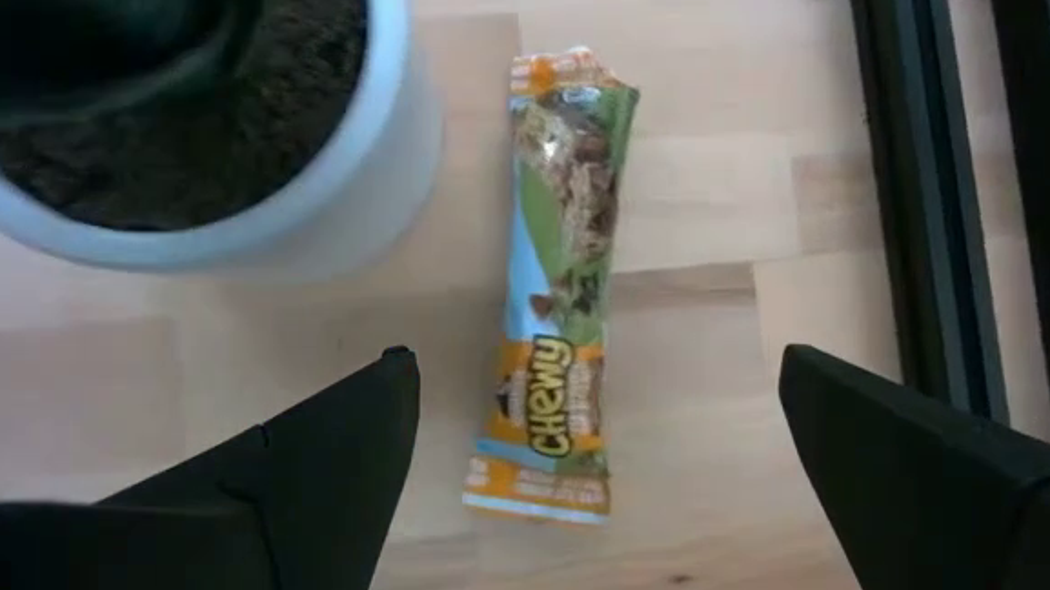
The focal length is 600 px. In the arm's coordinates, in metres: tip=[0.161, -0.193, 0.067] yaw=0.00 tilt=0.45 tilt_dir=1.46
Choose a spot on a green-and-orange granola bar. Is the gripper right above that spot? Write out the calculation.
Green-and-orange granola bar: at (555, 363)
Where the gripper would land: (585, 362)
Error right in the picture ≈ -0.008 m
Error up in the picture ≈ -0.001 m
Picture right, in the arm's axes = (cos(yaw), sin(yaw)) = (cos(0.00), sin(0.00)) = (1.000, 0.000)
Picture up, in the arm's axes = (-sin(yaw), cos(yaw)) = (0.000, 1.000)
Move = error right * picture right + error up * picture up = -0.008 * (1.000, 0.000) + (-0.001) * (0.000, 1.000) = (-0.008, -0.001) m
New position = tip + move = (0.161, -0.193) + (-0.008, -0.001) = (0.153, -0.194) m
Distance to move = sqrt((-0.008)^2 + (-0.001)^2) = 0.008 m
Lined up (within 0.02 m)? 0.008 < 0.02, so yes
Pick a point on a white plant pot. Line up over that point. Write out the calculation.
White plant pot: at (221, 135)
Where the gripper would land: (585, 362)
Error right in the picture ≈ -0.075 m
Error up in the picture ≈ 0.045 m
Picture right, in the arm's axes = (cos(yaw), sin(yaw)) = (cos(0.00), sin(0.00)) = (1.000, 0.000)
Picture up, in the arm's axes = (-sin(yaw), cos(yaw)) = (0.000, 1.000)
Move = error right * picture right + error up * picture up = -0.075 * (1.000, 0.000) + 0.045 * (0.000, 1.000) = (-0.075, 0.045) m
New position = tip + move = (0.161, -0.193) + (-0.075, 0.045) = (0.086, -0.148) m
Distance to move = sqrt((-0.075)^2 + 0.045^2) = 0.087 m
Lined up before the move (within 0.02 m)? 0.087 >= 0.02, so no
